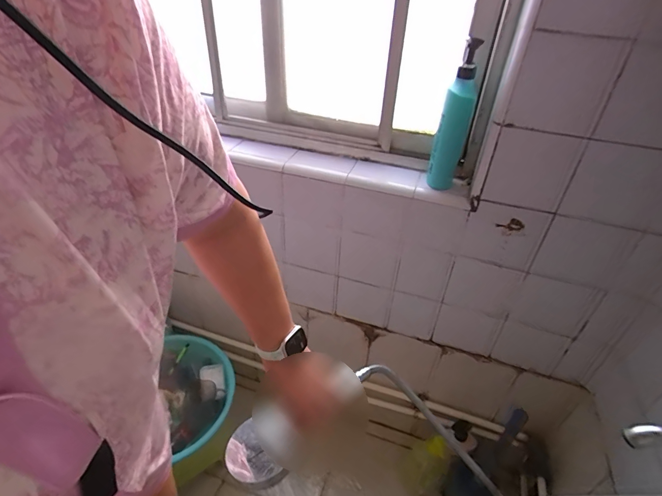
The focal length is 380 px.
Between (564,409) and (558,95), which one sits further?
(564,409)

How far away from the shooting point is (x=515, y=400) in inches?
42.34

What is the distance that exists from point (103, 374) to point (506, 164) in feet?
2.45

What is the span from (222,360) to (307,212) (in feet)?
1.69

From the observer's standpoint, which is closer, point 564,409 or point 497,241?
point 497,241

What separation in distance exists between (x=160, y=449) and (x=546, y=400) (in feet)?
3.08

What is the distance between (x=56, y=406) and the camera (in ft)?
0.76

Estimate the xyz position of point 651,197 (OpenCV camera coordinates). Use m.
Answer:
(0.575, -0.091, 0.689)

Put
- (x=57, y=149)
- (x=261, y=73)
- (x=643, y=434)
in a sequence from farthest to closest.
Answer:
(x=261, y=73) → (x=643, y=434) → (x=57, y=149)

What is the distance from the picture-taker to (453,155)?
83.8 centimetres

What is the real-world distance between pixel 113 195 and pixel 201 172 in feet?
0.31

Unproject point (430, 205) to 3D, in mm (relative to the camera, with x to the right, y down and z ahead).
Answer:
(215, -92, 826)

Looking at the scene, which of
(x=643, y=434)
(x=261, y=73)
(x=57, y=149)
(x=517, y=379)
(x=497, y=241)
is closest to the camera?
(x=57, y=149)

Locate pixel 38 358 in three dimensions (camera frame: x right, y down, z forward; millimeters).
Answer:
(-170, 64, 224)

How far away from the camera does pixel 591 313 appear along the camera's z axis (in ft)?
2.79

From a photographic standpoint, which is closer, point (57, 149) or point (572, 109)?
point (57, 149)

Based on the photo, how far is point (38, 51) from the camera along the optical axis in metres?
0.19

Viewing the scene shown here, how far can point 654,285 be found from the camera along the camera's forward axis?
747mm

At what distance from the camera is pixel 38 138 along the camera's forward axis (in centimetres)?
19.7

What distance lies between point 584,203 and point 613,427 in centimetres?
56.1

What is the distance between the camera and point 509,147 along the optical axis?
737 millimetres

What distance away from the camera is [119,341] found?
26.6 cm

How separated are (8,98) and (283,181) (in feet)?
2.46
